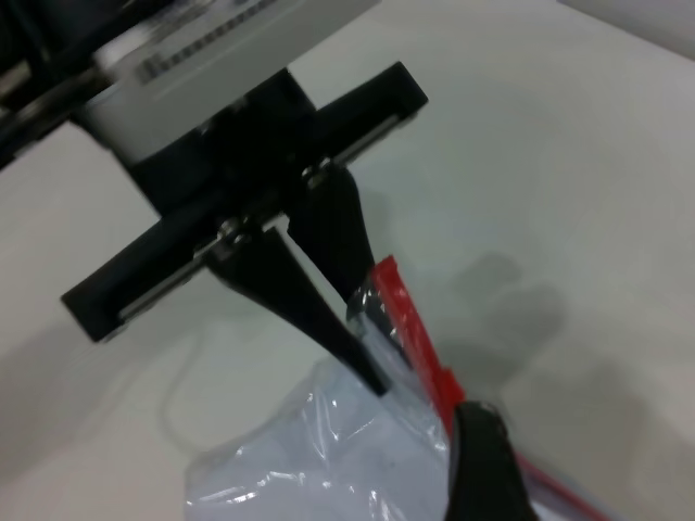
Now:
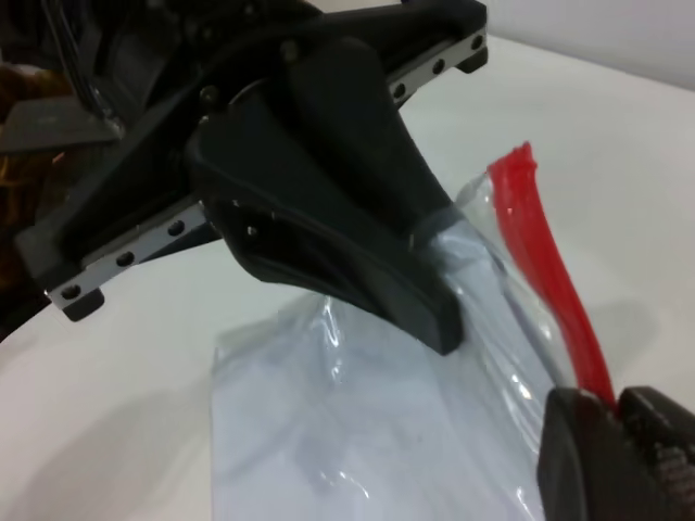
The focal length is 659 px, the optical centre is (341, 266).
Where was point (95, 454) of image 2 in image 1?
[49, 381]
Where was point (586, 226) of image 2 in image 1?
[520, 187]
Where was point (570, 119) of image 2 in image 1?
[510, 80]
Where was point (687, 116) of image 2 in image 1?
[615, 88]
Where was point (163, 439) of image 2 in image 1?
[120, 368]
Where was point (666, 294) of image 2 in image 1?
[584, 255]
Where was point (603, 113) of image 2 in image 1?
[540, 76]
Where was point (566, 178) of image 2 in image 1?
[504, 139]
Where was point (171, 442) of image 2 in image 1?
[128, 372]
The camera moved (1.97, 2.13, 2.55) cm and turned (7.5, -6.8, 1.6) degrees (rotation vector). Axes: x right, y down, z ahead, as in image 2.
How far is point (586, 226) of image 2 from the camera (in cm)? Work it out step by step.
Same point in image 1: (520, 187)
Lens distortion: small
Without the rotation = (520, 187) rotated by (-7.5, 6.8, -1.6) degrees = (604, 266)
Disparity in y = 266 − 226 = 40 px
Pixels from centre = 266 − 266 = 0 px
Depth = (focal length × move down − pixels from centre × move ahead) / disparity = (659 × 2.13 − 0 × 2.55) / 40 = (1403.67 − 0) / 40 = 1403.67 / 40 = 35.1 cm
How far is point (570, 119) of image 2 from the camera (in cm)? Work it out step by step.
Same point in image 1: (510, 80)
Lens distortion: small
Without the rotation = (510, 80) rotated by (-7.5, 6.8, -1.6) degrees = (586, 160)
Disparity in y = 160 − 119 = 41 px
Pixels from centre = 160 − 266 = -106 px
Depth = (focal length × move down − pixels from centre × move ahead) / disparity = (659 × 2.13 − (-106) × 2.55) / 41 = (1403.67 − (-270.3)) / 41 = 1673.97 / 41 = 40.8 cm
